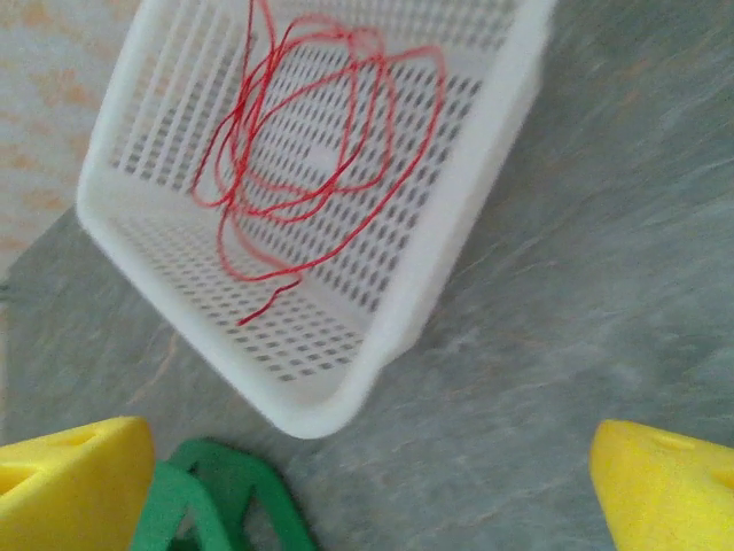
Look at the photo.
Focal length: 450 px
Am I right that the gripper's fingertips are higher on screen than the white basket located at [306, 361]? no
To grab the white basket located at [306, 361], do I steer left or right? left
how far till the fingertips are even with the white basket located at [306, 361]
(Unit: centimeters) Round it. ~14 centimeters
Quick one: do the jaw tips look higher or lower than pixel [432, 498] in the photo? higher
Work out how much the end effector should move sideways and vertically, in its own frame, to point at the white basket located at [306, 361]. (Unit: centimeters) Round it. left: 4 centimeters; down: 8 centimeters
